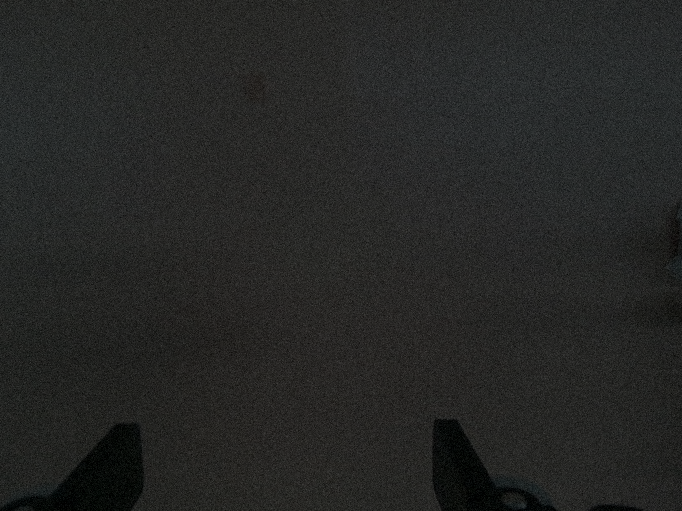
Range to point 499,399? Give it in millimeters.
Roughly 599 mm.

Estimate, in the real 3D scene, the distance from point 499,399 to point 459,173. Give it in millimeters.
Roughly 274 mm.

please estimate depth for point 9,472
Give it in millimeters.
Roughly 568 mm.

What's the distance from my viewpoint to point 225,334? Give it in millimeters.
Roughly 559 mm.

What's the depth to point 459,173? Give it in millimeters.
Roughly 547 mm.

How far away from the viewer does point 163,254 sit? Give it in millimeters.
Roughly 537 mm.

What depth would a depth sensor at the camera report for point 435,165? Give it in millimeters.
Roughly 544 mm.

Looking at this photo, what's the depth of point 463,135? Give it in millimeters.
Roughly 540 mm.

